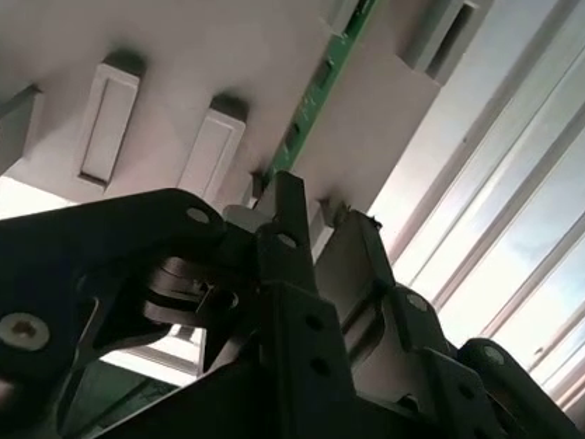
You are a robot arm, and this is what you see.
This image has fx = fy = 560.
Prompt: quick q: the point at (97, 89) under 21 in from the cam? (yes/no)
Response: Yes

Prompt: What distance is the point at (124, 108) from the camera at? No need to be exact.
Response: From where the picture was taken, the point at (124, 108) is about 24 cm away.

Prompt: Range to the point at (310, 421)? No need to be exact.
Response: Along the camera's viewing axis, the point at (310, 421) is 7 cm out.

